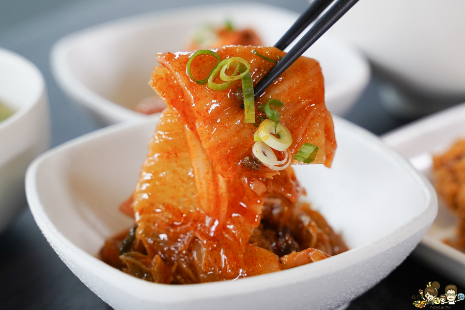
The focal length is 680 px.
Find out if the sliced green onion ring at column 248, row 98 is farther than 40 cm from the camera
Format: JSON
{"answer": false}
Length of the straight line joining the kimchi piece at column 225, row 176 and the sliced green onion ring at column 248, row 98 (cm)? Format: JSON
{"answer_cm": 2.5}
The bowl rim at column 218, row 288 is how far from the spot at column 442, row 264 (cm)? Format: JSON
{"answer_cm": 10.1}
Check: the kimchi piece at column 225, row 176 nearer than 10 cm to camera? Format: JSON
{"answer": false}
